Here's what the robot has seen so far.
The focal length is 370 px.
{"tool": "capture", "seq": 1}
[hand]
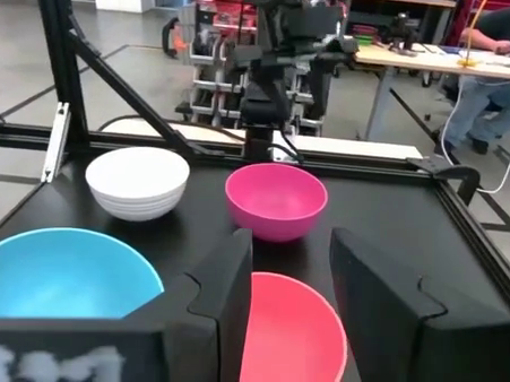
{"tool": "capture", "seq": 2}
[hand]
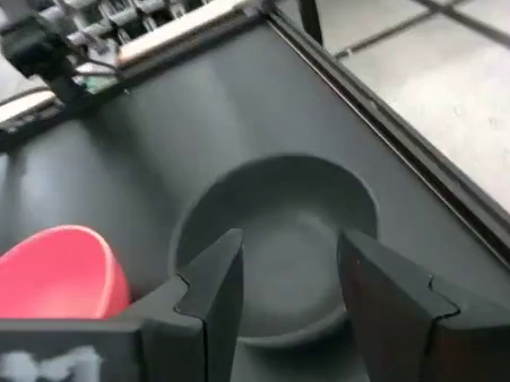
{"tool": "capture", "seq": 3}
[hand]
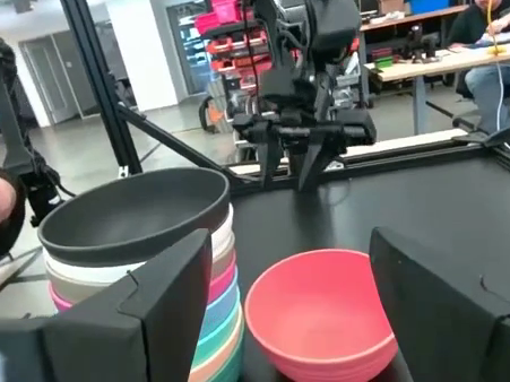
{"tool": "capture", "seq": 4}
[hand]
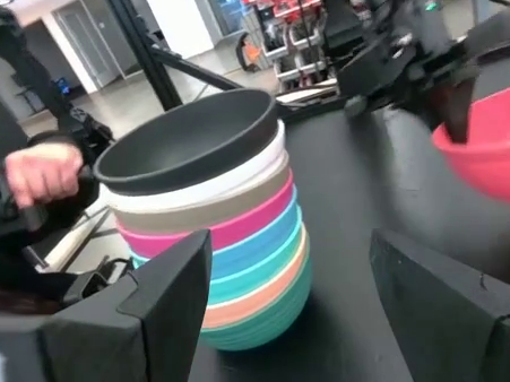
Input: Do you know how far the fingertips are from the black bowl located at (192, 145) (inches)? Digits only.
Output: 9.8
